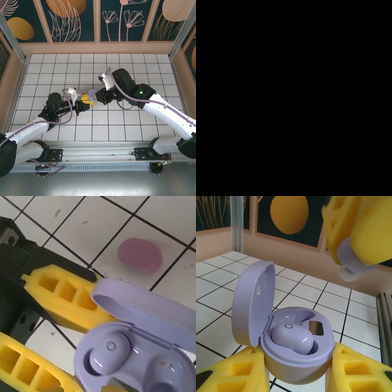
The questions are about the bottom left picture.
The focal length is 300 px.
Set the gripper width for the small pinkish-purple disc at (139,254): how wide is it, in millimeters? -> The span of the small pinkish-purple disc at (139,254) from edge to edge is 42mm.
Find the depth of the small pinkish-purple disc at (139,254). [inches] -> The small pinkish-purple disc at (139,254) appears at a camera distance of 15.1in.
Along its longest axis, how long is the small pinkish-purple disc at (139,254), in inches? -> The estimated length of the small pinkish-purple disc at (139,254) is 2.4in.
